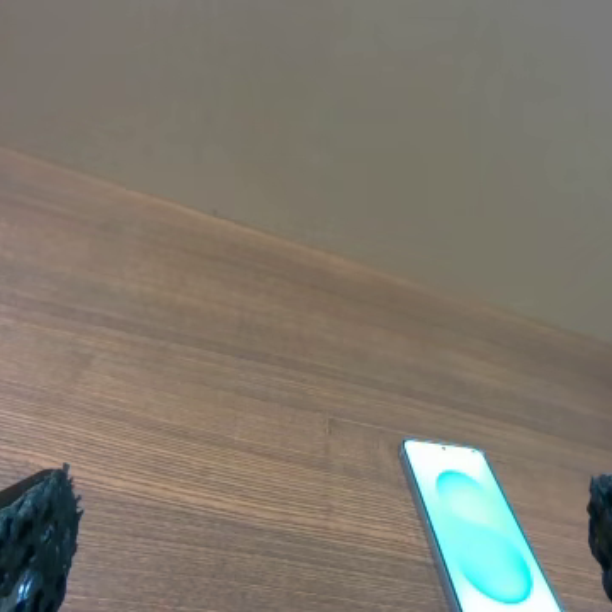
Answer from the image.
(1) How should I move — left/right, up/down — so the gripper aims at the phone at x=488, y=566, in centimetres?
Solution: The offset is 8.7 cm to the right and 21.0 cm down.
(2) Forward distance along the gripper's pointing direction, fingertips to the phone at x=488, y=566, in centimetres?
Solution: That'd be 15.5 cm.
